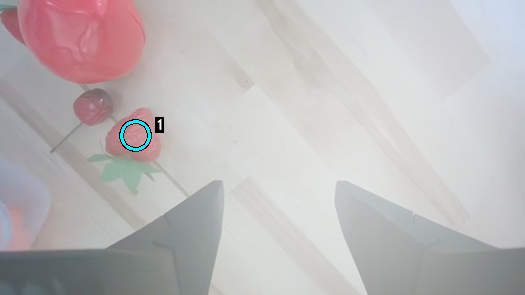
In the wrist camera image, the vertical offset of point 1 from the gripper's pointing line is 0.3 in up.
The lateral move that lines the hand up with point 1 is 3.3 in left.
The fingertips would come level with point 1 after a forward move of 2.0 in.
